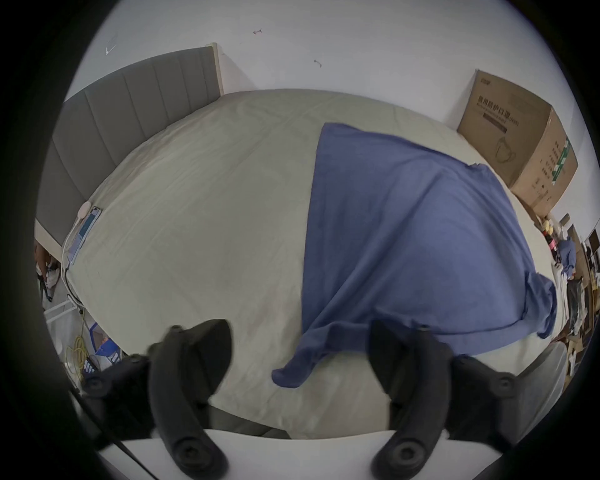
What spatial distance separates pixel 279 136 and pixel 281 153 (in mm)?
84

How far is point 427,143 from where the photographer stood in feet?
1.302

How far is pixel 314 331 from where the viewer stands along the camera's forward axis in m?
0.132

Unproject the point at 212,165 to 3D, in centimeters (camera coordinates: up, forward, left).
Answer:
(13.9, 28.5, 16.3)

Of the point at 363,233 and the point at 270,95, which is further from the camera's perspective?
the point at 270,95

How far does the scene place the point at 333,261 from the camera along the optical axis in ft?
0.589

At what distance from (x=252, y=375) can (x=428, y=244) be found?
0.244 meters

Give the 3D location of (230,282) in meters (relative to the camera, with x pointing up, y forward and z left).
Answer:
(-0.042, 0.165, 0.070)

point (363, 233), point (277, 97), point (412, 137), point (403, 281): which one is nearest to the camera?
point (403, 281)

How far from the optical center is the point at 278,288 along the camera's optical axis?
164mm

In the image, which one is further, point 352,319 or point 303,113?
point 303,113

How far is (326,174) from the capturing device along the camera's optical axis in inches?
10.39

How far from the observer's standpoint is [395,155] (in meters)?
0.319

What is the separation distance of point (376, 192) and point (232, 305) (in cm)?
24.3

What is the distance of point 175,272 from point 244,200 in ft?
0.425

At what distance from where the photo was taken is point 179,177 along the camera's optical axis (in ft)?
0.892

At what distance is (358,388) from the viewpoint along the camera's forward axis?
0.111 meters

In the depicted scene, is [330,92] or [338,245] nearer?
[338,245]

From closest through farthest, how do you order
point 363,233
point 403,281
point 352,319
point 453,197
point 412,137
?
point 352,319, point 403,281, point 363,233, point 453,197, point 412,137

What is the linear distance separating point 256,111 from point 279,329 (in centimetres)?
61.6

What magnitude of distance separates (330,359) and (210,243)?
176 millimetres

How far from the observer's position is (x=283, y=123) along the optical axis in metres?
0.395

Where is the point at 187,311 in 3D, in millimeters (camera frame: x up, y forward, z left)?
(-71, 146, 113)
